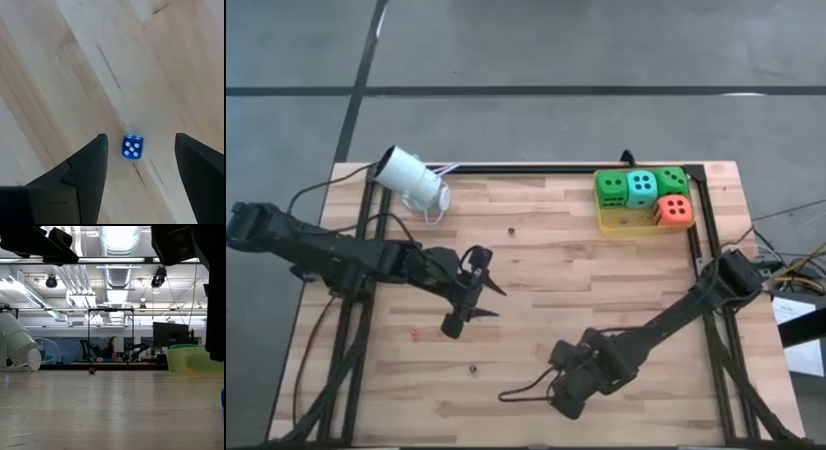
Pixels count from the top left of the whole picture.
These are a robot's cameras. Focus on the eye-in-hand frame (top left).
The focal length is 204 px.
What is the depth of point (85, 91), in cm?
15.0
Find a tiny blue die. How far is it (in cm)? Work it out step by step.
Location: (132, 147)
Edges: (131, 158), (133, 135)
Size in pixels = sqrt((133 - 131)^2 + (158 - 135)^2) = 23 px
True size: about 1.6 cm
Depth = focal length * true size / size in pixels = 204 * 1.6 / 23 = 14.2 cm
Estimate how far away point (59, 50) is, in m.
0.151
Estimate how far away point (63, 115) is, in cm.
15.4
